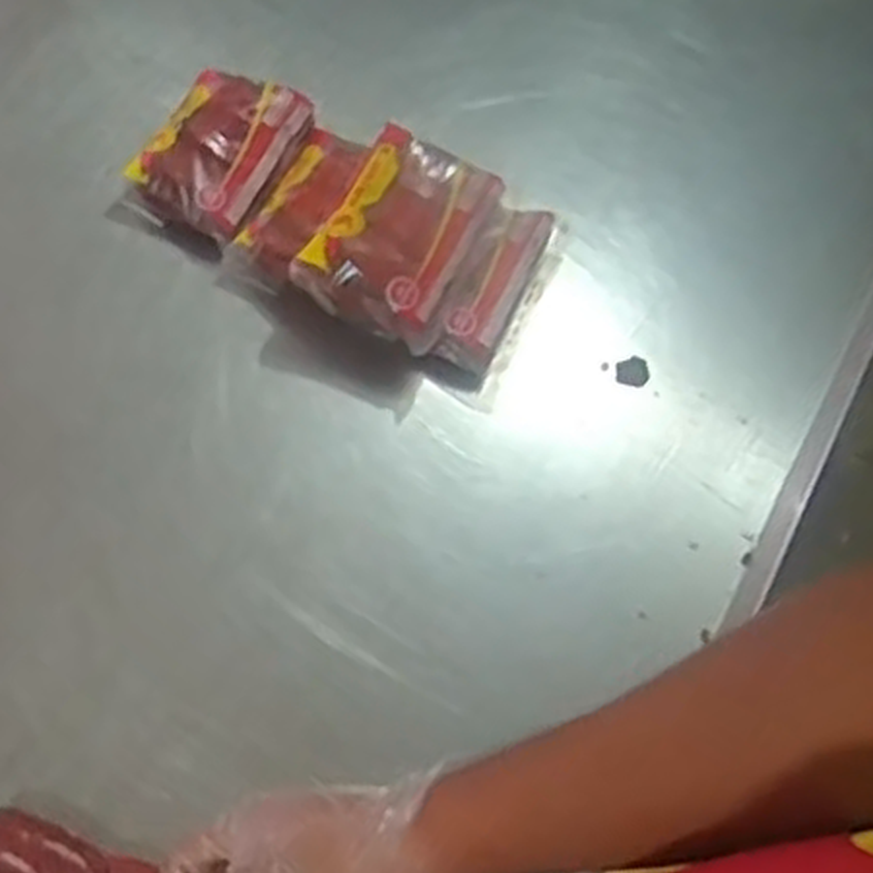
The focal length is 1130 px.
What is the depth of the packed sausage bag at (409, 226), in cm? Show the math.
Endpoints: (443, 150), (354, 324)
Real span ≈ 13.6 cm
Apparent span = √((443 - 354)² + (324 - 150)²) = 195 px
Distance = focal length · real span / apparent span = 1130 · 13.6 / 195 = 78.8 cm
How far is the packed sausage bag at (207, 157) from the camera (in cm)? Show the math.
Endpoints: (266, 82), (167, 221)
Real span ≈ 13.0 cm
Apparent span = √((266 - 167)² + (221 - 82)²) = 171 px
Distance = focal length · real span / apparent span = 1130 · 13.0 / 171 = 85.9 cm
